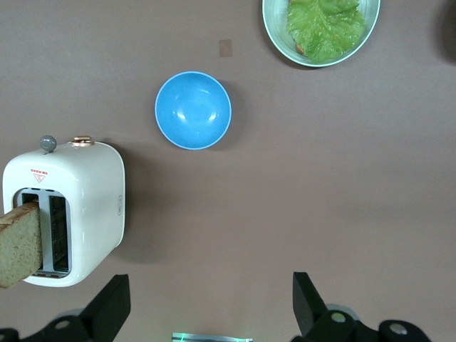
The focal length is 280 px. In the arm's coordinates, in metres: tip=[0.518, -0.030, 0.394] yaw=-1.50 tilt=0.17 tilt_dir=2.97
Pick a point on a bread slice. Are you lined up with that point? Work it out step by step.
Bread slice: at (18, 243)
Where the gripper would land: (232, 155)
Offset right in the image ≈ -0.307 m
Offset up in the image ≈ -0.090 m
Image right, in the arm's axes = (cos(yaw), sin(yaw)) = (cos(-1.50), sin(-1.50)) = (0.071, -0.997)
Image up, in the arm's axes = (-sin(yaw), cos(yaw)) = (0.997, 0.071)
Move = offset right × image right + offset up × image up = -0.307 × (0.071, -0.997) + (-0.090) × (0.997, 0.071) = (-0.112, 0.300) m
Target = tip + move = (0.518, -0.030) + (-0.112, 0.300) = (0.406, 0.270) m
Distance to move = √((-0.112)² + 0.300²) = 0.320 m
Lined up (within 0.02 m)? 0.320 ≥ 0.02, so no
